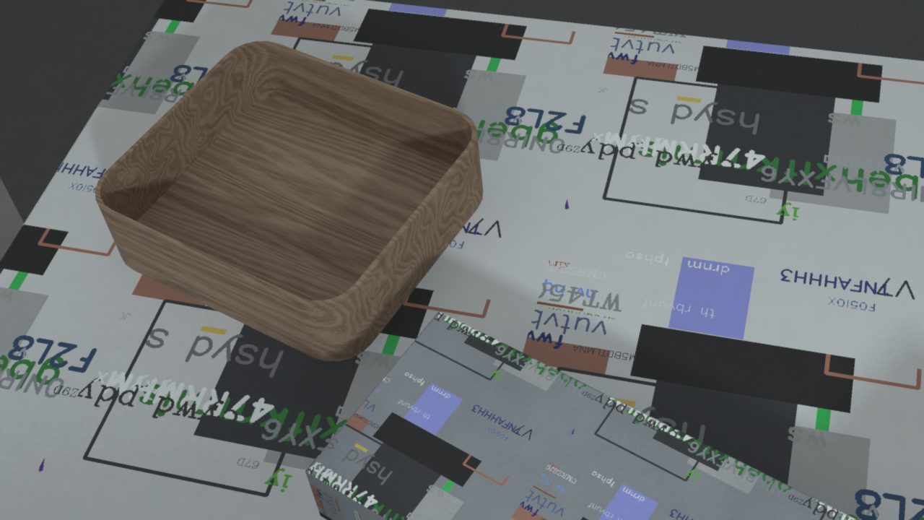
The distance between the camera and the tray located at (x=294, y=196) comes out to 568 millimetres.
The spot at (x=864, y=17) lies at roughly 1744 millimetres from the camera.
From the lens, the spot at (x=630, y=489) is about 428 millimetres away.
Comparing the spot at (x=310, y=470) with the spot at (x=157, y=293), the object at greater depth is the spot at (x=157, y=293).
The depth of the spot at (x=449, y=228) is 541 millimetres.
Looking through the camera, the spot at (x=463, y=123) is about 547 millimetres away.
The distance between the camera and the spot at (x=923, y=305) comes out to 507 millimetres.
